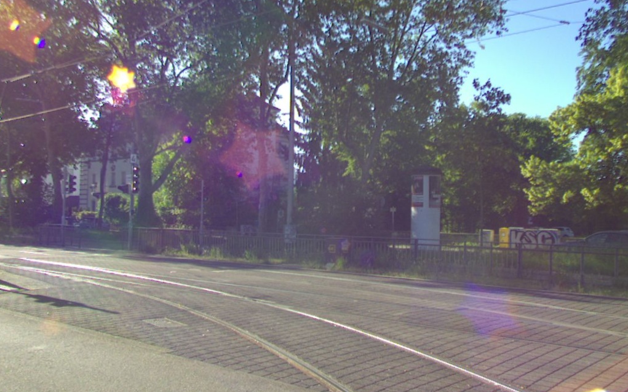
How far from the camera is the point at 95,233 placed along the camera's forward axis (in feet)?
149

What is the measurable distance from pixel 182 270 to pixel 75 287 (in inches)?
193

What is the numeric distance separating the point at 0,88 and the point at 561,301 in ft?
135

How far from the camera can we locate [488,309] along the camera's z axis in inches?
390

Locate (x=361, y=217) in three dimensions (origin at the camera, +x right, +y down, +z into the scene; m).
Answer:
(2.22, 0.97, 28.78)

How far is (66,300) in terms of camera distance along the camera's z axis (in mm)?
9934

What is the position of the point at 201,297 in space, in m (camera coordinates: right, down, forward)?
(-1.97, 1.73, 10.63)

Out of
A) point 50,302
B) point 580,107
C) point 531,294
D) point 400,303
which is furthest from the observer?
point 580,107

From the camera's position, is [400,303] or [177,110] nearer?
[400,303]

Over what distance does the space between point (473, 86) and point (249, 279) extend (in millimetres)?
16713

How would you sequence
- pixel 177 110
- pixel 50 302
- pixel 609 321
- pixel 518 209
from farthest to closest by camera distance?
pixel 518 209, pixel 177 110, pixel 50 302, pixel 609 321

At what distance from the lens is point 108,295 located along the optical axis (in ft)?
35.4

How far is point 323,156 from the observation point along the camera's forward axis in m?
65.5

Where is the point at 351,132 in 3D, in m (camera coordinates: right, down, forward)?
(1.85, -3.09, 30.83)

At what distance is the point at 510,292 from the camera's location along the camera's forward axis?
12620 millimetres

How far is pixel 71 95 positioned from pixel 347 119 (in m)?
20.1

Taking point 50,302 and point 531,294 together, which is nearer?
point 50,302

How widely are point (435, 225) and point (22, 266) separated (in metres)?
18.2

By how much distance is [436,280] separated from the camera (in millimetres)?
14531

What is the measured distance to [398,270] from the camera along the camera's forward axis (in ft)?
52.7

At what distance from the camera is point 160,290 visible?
11682 mm

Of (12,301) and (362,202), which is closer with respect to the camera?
(12,301)

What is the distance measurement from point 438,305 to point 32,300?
677cm
